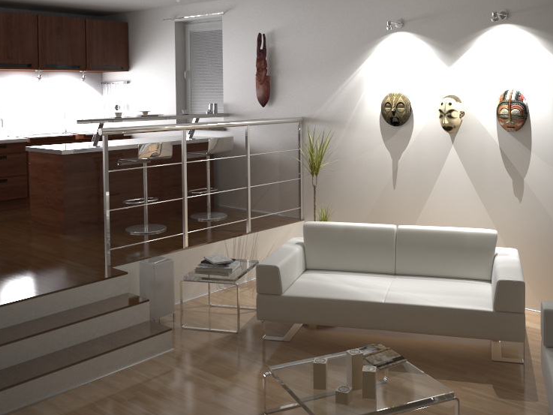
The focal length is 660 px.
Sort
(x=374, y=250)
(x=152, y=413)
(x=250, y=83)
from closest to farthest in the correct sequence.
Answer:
(x=152, y=413) → (x=374, y=250) → (x=250, y=83)

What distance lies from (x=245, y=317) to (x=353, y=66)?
2510 mm

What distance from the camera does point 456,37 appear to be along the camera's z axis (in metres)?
5.35

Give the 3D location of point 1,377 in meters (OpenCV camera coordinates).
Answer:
(-1.57, 0.95, 4.00)

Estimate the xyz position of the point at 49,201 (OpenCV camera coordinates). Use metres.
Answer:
(-2.15, -0.07, 6.40)

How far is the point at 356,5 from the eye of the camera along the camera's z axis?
19.7ft

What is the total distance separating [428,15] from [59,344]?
12.6 feet

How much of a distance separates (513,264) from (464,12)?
7.08ft

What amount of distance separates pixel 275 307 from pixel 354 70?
2568 millimetres

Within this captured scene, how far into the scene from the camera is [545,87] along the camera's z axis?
4.93 m

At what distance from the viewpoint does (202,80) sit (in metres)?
7.79

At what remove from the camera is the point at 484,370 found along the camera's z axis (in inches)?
168

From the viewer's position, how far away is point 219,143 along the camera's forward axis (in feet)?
22.0

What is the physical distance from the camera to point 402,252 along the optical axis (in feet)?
16.2

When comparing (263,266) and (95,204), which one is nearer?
(263,266)

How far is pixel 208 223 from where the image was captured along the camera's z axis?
6.69 meters

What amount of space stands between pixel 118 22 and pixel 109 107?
1218mm

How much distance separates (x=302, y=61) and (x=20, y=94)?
379 cm

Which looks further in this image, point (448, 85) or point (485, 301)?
point (448, 85)

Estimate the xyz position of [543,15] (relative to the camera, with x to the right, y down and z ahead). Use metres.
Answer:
(2.06, -1.47, 4.84)

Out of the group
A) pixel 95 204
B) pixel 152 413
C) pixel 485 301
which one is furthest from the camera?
pixel 95 204

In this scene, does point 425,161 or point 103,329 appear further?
point 425,161

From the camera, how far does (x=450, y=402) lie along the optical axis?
3862 millimetres
